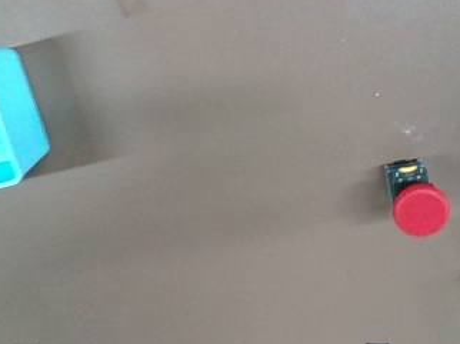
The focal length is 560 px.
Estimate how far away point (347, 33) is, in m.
0.430
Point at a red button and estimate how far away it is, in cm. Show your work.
Position in the image: (420, 207)
Endpoints: (402, 191), (441, 229)
Span in pixels = √((441 - 402)² + (229 - 191)²) = 54 px
Physical span ≈ 3.9 cm
Distance from the camera = focal length × physical span / span in pixels = 560 × 3.9 / 54 = 40.4 cm
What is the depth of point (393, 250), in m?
0.472
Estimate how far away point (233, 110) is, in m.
0.455
